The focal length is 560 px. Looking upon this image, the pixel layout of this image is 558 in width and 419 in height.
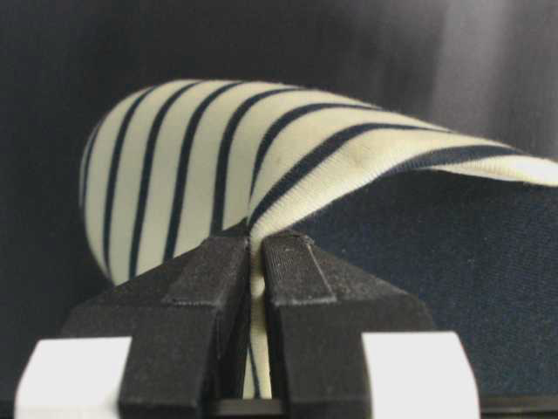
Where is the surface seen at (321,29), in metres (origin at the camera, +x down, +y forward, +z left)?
(-0.088, 0.275, -0.026)

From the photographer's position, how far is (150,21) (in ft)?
0.91

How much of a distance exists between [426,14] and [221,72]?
0.346 ft

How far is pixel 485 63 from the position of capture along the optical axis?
0.27m

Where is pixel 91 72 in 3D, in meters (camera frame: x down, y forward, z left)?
(-0.067, 0.280, 0.090)

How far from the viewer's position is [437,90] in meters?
0.28

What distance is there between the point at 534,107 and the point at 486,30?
4.5 cm

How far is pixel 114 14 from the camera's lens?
11.00 inches

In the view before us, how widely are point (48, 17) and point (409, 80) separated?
0.19 m

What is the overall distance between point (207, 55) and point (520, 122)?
0.522 ft

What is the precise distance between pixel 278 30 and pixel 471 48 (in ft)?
0.31

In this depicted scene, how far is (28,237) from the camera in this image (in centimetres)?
28.5

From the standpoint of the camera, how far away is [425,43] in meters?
0.27

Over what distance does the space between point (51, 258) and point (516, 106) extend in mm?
246

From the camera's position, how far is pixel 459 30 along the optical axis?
0.27 meters

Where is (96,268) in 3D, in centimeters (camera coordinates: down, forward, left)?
(3.2, 28.3, 8.8)

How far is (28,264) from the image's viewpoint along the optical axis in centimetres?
28.5

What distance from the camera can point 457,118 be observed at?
27.6cm
